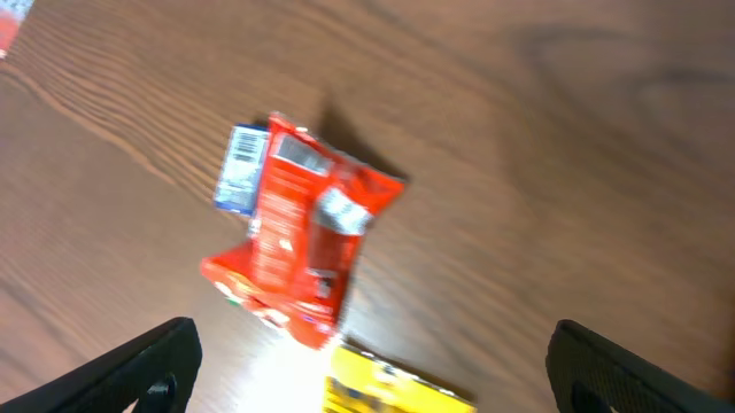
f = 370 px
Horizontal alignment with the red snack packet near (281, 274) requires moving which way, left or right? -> Confirmed: left.
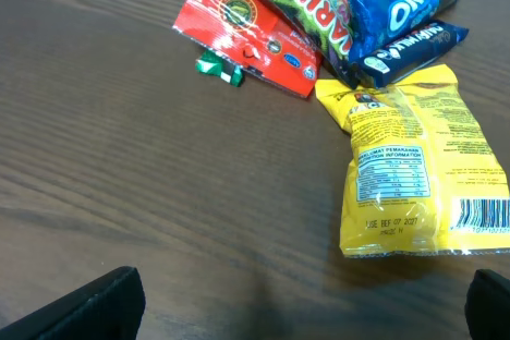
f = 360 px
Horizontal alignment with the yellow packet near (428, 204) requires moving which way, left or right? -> Confirmed: right.
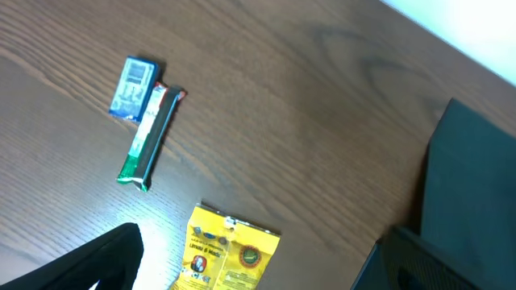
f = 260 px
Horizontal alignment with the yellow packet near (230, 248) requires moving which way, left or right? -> Confirmed: left.
